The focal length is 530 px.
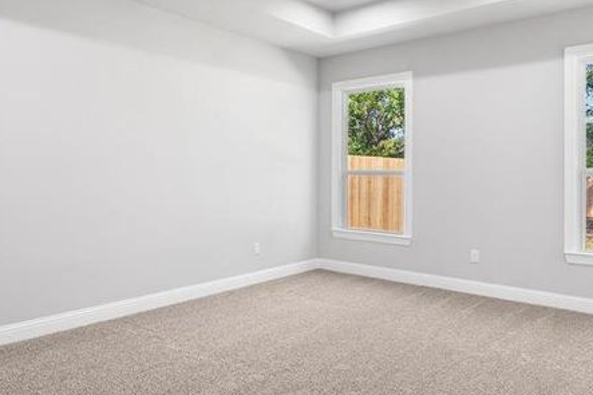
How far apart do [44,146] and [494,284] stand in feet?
12.7

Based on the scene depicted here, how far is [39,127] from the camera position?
11.4 ft

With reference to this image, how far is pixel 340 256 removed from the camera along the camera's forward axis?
5933mm

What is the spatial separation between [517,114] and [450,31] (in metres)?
1.01

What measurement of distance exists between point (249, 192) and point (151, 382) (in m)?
2.60

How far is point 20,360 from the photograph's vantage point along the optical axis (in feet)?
10.0

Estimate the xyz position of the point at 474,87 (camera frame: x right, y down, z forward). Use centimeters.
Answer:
(162, -101, 492)

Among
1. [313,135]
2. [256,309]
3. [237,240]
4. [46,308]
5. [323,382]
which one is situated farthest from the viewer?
[313,135]

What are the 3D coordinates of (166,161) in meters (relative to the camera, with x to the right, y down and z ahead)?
(-1.08, -0.30, 4.35)

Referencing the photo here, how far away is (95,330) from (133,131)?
1495 millimetres

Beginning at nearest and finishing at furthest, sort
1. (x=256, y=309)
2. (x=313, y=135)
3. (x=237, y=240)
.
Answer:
(x=256, y=309) < (x=237, y=240) < (x=313, y=135)

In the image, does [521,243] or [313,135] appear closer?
[521,243]

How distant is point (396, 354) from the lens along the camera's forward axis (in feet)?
10.9

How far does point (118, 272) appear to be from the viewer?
4013mm

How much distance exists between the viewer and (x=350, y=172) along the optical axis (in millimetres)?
5953

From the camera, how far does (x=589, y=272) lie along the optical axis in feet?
14.4

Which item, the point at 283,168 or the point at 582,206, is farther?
the point at 283,168

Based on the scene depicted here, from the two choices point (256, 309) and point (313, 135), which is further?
point (313, 135)

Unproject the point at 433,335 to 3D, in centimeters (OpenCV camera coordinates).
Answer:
(92, 93, 371)

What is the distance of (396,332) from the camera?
376 cm

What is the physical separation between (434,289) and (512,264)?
73 cm

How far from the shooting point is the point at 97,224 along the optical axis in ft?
12.7

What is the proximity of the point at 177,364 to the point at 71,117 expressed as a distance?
1876 millimetres
